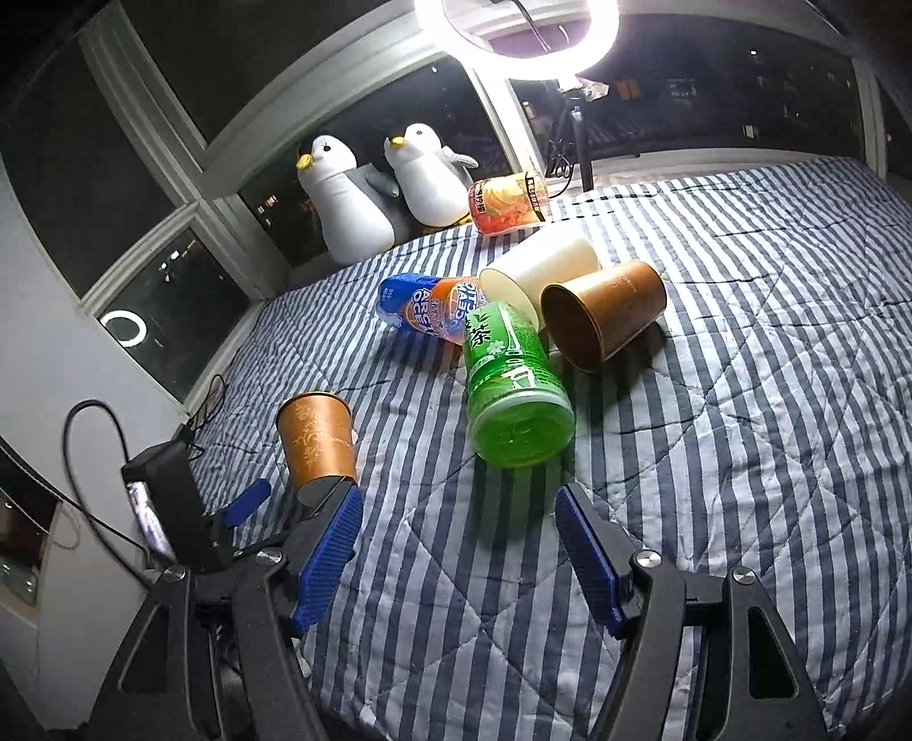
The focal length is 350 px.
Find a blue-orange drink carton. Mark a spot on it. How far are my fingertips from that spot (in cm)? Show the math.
Where the fingertips would meet: at (460, 491), depth ≈ 12.9 cm
Blue-orange drink carton: at (428, 305), depth ≈ 32.5 cm
Forward = object depth − fingertip depth = 32.5 − 12.9 = 19.6 cm
Right of the fingertips ≈ -2.9 cm
Down from the fingertips ≈ -12.1 cm
Distance = √(forward² + right² + down²) = √(19.6² + (-2.9)² + (-12.1)²) = 23.2 cm
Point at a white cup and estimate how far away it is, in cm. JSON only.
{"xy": [542, 268], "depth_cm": 27.8}
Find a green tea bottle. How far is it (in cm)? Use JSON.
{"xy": [511, 388], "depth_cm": 20.5}
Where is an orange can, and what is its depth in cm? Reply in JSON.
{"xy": [508, 206], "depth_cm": 41.2}
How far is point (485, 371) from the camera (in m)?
0.228
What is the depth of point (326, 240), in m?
0.644
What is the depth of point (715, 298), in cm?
24.8
